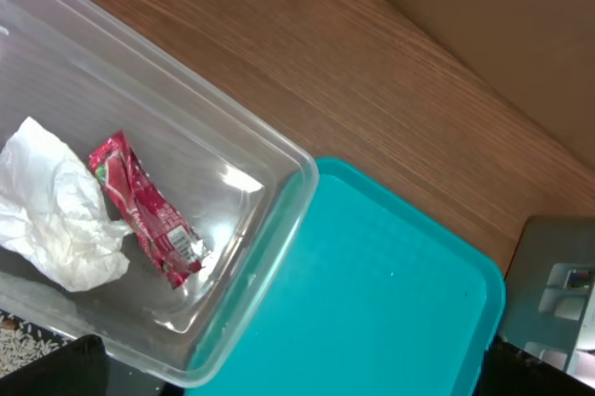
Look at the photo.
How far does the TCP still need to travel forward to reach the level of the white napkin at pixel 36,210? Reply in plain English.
Ignoring sideways offset, the white napkin at pixel 36,210 is ahead of the fingertips along the tool axis by 188 mm.
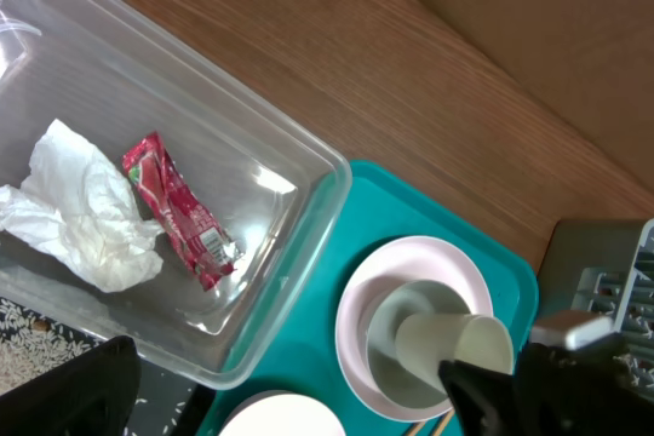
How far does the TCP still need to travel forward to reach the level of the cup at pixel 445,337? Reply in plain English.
Ignoring sideways offset, the cup at pixel 445,337 is ahead of the fingertips along the tool axis by 179 mm.
